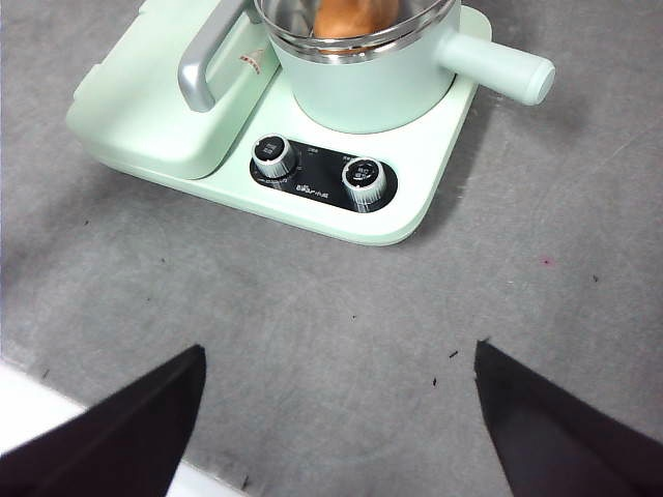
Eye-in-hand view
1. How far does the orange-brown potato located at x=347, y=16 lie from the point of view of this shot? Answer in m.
0.356 m from the camera.
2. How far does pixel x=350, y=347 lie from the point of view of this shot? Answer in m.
0.382 m from the camera.
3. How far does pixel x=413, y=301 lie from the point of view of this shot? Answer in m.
0.388 m from the camera.
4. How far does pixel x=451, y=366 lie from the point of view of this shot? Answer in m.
0.360 m from the camera.
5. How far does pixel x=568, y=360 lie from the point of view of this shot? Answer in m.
0.346 m from the camera.
